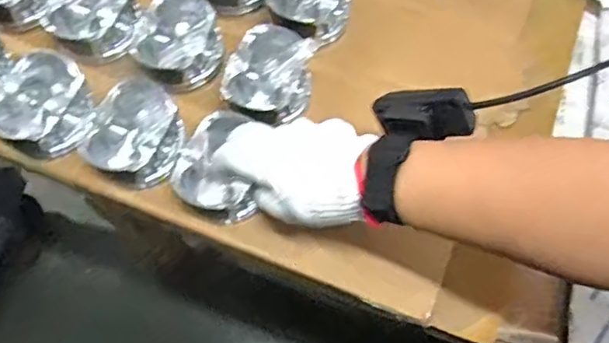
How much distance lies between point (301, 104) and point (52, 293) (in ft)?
2.996

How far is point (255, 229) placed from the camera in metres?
0.494

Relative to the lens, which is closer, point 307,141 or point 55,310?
point 307,141

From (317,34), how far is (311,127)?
0.421 feet

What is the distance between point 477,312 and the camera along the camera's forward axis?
0.468 m

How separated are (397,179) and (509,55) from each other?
285 millimetres

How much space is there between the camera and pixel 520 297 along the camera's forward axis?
48.2 cm

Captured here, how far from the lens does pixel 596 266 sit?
31.1 cm

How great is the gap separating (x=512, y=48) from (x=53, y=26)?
434mm

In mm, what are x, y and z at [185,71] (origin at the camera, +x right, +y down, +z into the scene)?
(-105, -89, 519)

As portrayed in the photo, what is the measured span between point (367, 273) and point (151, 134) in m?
0.209

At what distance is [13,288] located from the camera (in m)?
1.188

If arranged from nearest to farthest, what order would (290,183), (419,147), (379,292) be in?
(419,147) → (290,183) → (379,292)

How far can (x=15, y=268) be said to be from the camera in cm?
117.8

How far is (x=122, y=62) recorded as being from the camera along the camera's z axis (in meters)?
0.545

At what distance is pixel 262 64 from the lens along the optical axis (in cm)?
52.1

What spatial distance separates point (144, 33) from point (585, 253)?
0.386 meters

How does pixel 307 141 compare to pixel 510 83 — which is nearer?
pixel 307 141

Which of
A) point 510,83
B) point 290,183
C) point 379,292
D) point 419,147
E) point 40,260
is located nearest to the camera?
point 419,147

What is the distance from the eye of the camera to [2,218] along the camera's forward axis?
1129 millimetres

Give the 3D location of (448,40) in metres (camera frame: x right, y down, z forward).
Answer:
(0.147, -0.133, 0.594)

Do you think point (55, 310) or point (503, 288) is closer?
point (503, 288)

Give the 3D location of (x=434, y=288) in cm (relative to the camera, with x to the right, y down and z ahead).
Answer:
(10.5, 9.3, 47.3)
